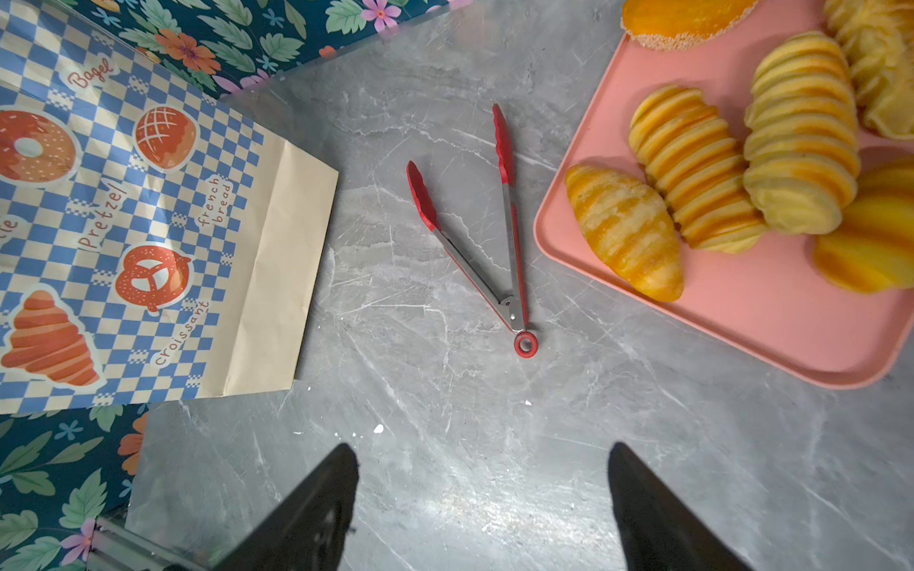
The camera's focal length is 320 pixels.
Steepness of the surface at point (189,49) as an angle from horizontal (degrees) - 90°
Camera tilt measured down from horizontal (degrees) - 62°
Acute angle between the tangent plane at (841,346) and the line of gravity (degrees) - 90°
